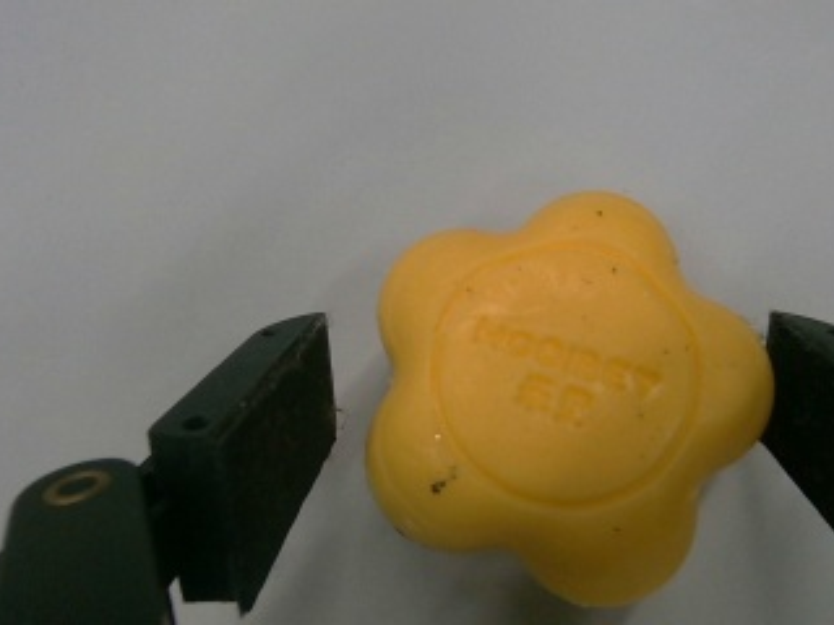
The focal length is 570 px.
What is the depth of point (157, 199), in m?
0.13
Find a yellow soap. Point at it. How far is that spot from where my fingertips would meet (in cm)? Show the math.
Where the fingertips would meet: pixel (535, 350), depth ≈ 11.4 cm
Yellow soap: pixel (569, 397), depth ≈ 8.2 cm
Forward = object depth − fingertip depth = 8.2 − 11.4 = -3.2 cm
Right of the fingertips ≈ 0.2 cm
Down from the fingertips ≈ 0.5 cm
Total distance = √(forward² + right² + down²) = √((-3.2)² + 0.2² + 0.5²) = 3.2 cm
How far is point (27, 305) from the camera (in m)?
0.13
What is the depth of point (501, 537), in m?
0.08
